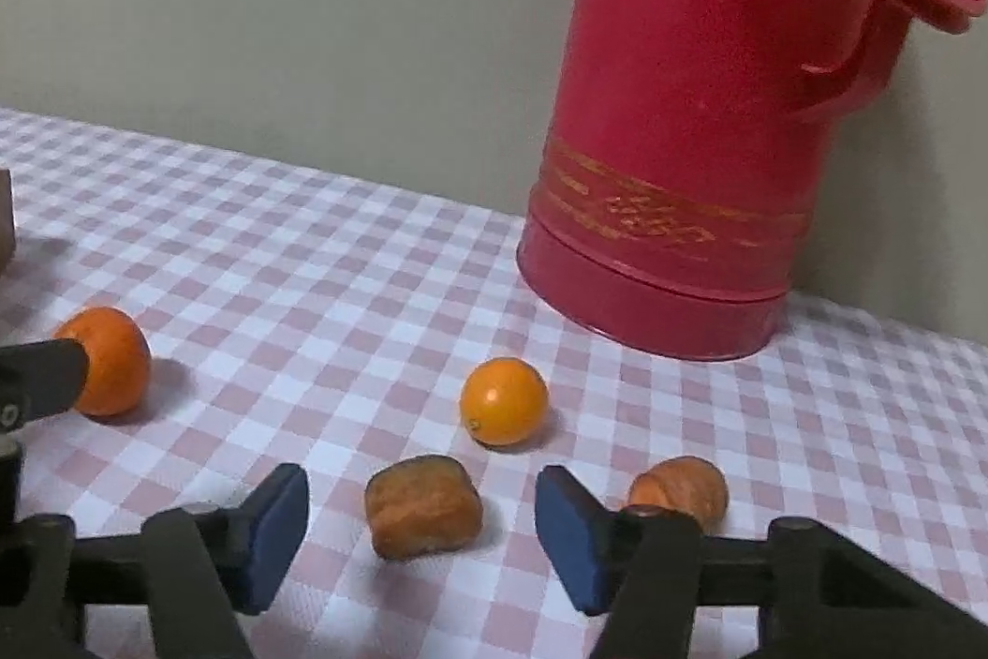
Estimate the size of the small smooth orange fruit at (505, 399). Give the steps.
Physical span: about 3.3 cm
Endpoints: (505, 357), (505, 451)
Apparent span = 451 - 357 = 94 px
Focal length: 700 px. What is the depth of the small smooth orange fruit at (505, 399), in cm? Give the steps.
Depth = focal length * physical span / apparent span = 700 * 3.3 / 94 = 24.6 cm
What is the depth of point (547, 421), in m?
0.269
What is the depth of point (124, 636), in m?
0.159
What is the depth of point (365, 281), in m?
0.343
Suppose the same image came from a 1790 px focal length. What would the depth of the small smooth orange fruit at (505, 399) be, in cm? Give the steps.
Depth = focal length * physical span / apparent span = 1790 * 3.3 / 94 = 62.8 cm
